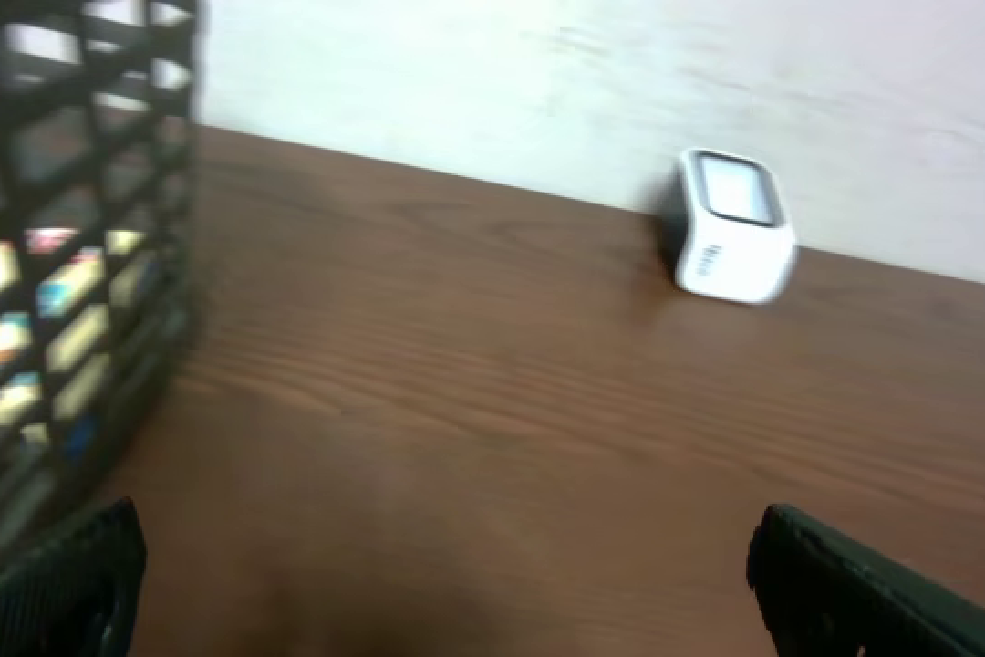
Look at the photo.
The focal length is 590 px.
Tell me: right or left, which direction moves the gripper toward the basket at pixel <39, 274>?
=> left
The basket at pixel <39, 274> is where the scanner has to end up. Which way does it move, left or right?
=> left
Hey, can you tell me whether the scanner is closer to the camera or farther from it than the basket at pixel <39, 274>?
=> farther
